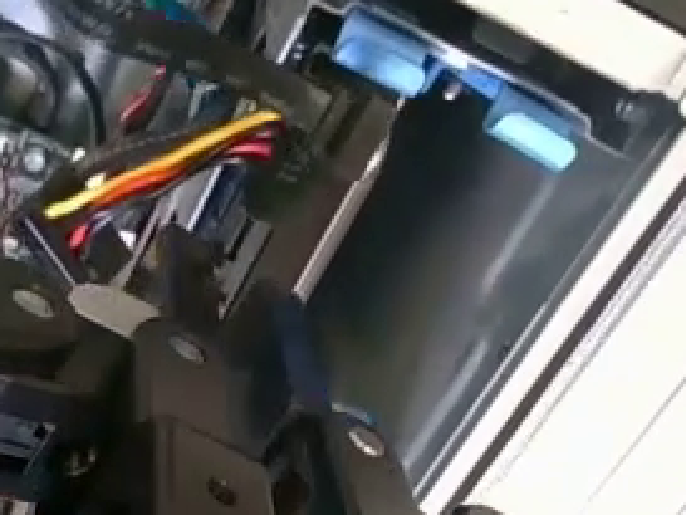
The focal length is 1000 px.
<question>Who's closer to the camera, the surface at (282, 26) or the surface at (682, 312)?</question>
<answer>the surface at (282, 26)</answer>
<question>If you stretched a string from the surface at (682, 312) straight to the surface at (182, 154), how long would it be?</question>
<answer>0.272 metres</answer>
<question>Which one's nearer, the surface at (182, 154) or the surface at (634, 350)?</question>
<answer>the surface at (182, 154)</answer>
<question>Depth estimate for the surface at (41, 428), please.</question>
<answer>0.105 metres</answer>
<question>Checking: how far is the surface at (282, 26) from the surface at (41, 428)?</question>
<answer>0.110 metres</answer>
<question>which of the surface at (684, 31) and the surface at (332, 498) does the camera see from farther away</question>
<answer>the surface at (684, 31)</answer>
